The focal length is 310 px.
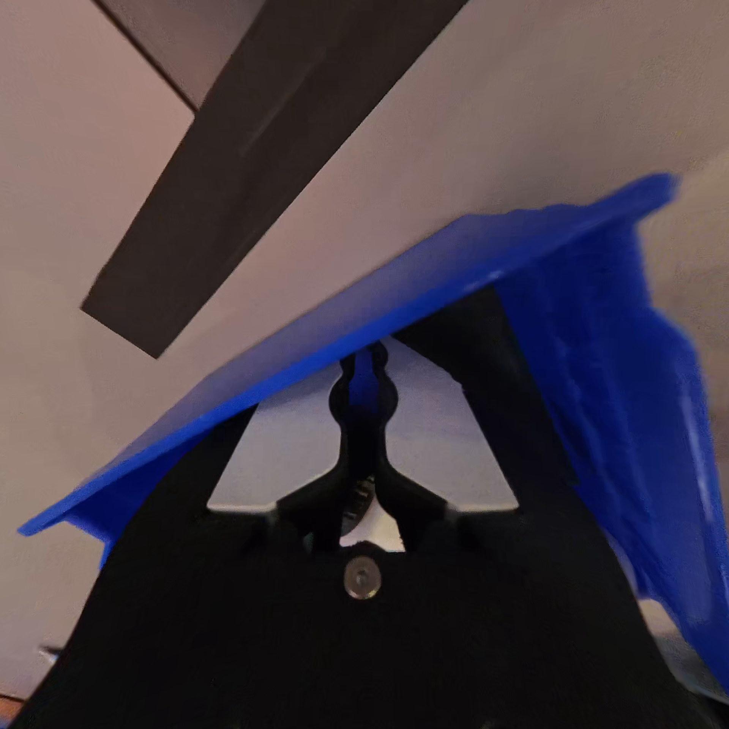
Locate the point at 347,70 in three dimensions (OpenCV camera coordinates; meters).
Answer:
(-0.007, -0.113, 0.118)

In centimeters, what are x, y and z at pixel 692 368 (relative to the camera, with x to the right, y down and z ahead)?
(6.7, 0.1, 6.2)

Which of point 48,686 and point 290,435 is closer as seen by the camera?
point 48,686

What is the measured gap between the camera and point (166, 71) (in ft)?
0.398

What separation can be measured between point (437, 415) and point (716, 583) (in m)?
0.118

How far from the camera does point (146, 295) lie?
173 millimetres

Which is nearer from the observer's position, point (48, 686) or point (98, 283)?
point (48, 686)

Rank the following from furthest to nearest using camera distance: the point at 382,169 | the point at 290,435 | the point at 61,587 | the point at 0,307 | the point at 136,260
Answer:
the point at 61,587 > the point at 0,307 > the point at 136,260 > the point at 382,169 > the point at 290,435

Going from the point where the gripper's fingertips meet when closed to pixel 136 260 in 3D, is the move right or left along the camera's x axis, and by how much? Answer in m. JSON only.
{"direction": "left", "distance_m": 0.121}

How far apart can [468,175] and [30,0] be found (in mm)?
178

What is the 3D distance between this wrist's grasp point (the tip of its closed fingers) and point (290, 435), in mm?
72

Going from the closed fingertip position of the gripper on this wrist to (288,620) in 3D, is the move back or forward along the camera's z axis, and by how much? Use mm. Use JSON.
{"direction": "back", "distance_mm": 98}

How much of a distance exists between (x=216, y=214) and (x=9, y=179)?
9.9cm

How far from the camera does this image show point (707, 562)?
0.331ft

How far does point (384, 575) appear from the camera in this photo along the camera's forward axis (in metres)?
0.049

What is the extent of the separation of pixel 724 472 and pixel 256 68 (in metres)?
0.363

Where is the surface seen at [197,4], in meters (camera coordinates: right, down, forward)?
(-0.060, -0.130, 0.111)

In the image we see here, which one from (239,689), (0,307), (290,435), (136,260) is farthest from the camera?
(0,307)

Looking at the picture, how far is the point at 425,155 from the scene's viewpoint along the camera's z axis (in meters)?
0.130

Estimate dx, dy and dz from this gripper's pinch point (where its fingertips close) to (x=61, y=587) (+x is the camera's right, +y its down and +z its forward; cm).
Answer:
(-41.6, 31.6, 27.8)

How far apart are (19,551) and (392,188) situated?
0.575m

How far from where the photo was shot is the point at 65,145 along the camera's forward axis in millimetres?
137

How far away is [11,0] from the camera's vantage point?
4.45 inches

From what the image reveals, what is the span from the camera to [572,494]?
65 millimetres

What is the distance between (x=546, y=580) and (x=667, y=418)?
56 millimetres

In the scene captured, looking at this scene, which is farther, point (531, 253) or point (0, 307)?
point (0, 307)

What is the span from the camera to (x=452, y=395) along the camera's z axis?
9.2cm
